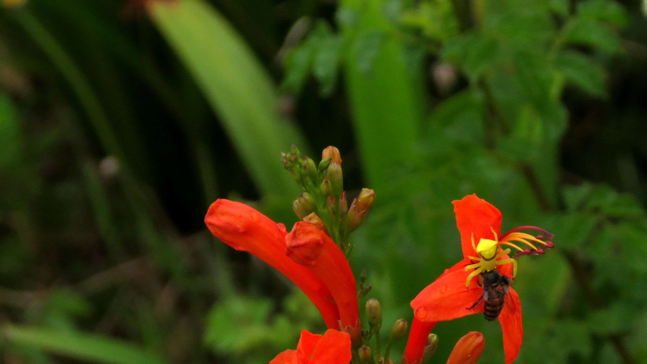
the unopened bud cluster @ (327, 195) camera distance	235 millimetres
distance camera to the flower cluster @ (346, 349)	227 millimetres
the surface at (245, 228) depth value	244 millimetres
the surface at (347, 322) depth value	243 millimetres
